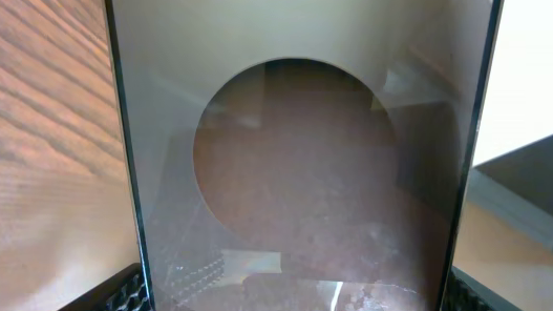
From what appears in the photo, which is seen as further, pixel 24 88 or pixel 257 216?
pixel 24 88

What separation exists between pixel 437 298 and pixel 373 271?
0.02 m

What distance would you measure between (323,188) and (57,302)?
15.37 inches

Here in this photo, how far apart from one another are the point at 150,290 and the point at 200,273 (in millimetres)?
15

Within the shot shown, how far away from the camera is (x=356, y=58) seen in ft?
0.23

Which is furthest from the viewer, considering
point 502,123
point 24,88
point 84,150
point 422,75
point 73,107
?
point 502,123

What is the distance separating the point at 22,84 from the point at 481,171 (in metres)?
1.04

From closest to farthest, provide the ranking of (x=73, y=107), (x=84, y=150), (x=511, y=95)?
(x=73, y=107) → (x=84, y=150) → (x=511, y=95)

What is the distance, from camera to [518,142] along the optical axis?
51.6 centimetres

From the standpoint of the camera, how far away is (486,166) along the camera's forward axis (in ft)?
3.02

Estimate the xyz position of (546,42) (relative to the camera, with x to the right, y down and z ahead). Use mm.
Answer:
(272, -114, 329)

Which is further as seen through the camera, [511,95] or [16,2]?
[511,95]

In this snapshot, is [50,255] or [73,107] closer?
[73,107]

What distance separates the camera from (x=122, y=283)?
0.276ft

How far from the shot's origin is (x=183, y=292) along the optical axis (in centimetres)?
9.0

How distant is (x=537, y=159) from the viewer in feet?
2.70

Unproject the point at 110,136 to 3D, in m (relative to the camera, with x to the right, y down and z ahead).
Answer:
(-0.131, -0.015, 0.277)

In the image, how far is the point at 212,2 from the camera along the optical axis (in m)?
0.07

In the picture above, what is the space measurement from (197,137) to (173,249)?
30mm

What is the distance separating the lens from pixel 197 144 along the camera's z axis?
0.08 meters

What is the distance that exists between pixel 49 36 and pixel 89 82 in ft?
0.14

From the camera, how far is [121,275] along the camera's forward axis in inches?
3.35

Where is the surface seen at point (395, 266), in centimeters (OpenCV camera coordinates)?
(3.0, 2.8, 8.5)
